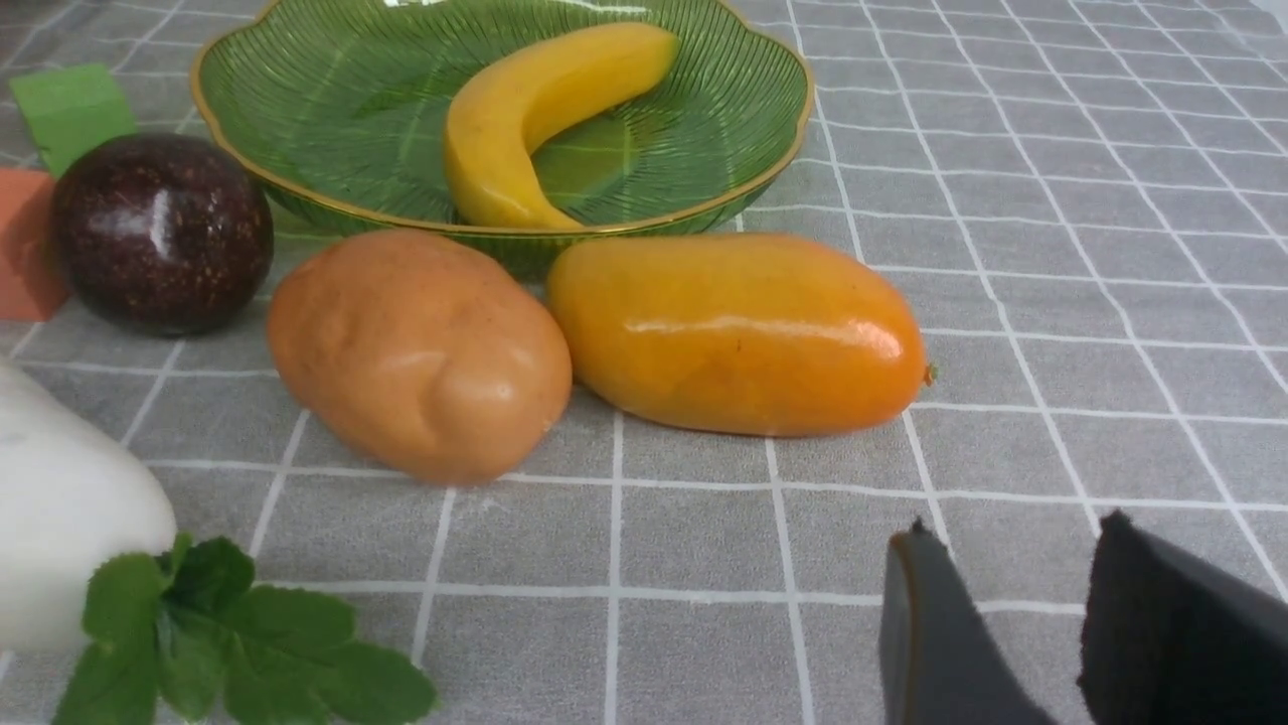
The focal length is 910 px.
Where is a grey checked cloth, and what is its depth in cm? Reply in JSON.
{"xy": [1058, 303], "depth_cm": 35.6}
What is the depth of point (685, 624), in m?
0.24
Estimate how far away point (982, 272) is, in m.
0.37
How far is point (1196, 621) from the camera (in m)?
0.09
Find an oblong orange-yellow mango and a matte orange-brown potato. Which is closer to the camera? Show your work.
Oblong orange-yellow mango: at (735, 332), depth ≈ 26.3 cm
Matte orange-brown potato: at (418, 353), depth ≈ 23.4 cm
Compare the depths: 23.4 < 26.3
Answer: matte orange-brown potato
